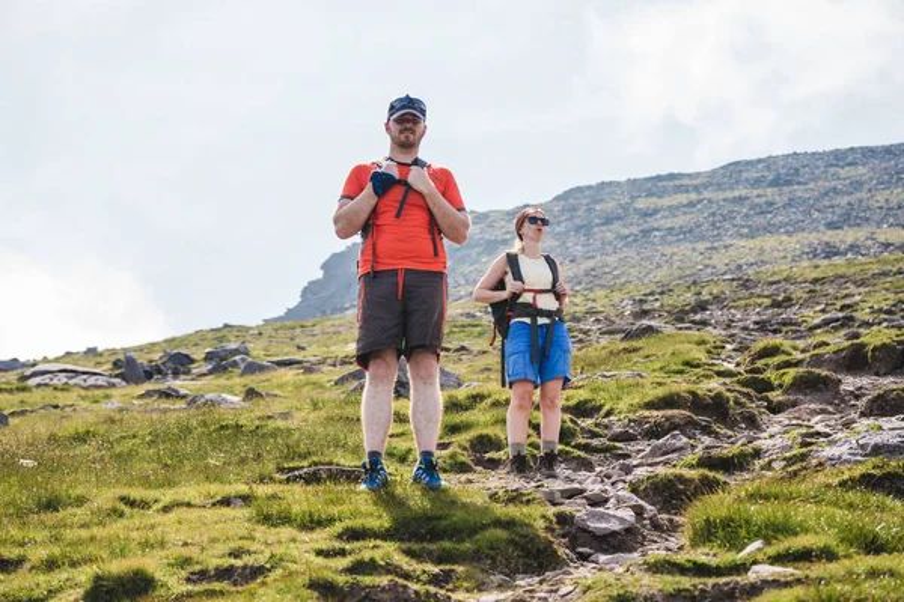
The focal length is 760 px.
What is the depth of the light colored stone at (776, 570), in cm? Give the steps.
Opposite edges: (747, 572), (799, 572)
Real size: about 34.8 cm
Apparent size = 799 - 747 = 52 px
Depth = focal length * real size / apparent size = 760 * 34.8 / 52 = 508.6 cm
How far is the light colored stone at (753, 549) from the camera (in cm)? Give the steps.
Opposite edges: (737, 555), (764, 541)
Real size: about 22.6 cm
Apparent size = sqrt((764 - 737)^2 + (555 - 541)^2) = 30 px
Depth = focal length * real size / apparent size = 760 * 22.6 / 30 = 572.5 cm
